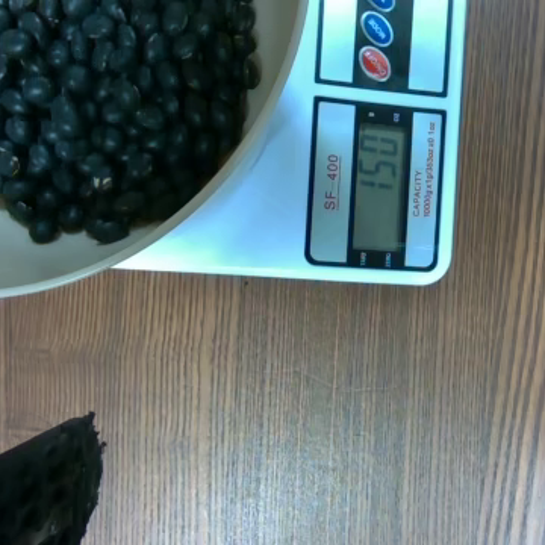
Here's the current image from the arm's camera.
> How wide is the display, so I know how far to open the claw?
about 1.9 cm
